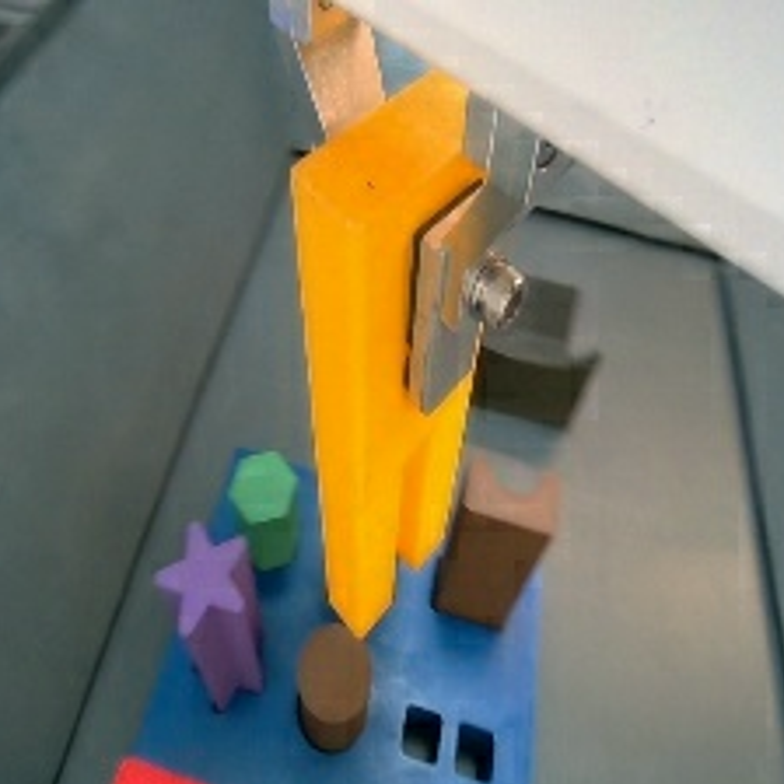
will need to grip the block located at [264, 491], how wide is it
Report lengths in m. 0.033 m.
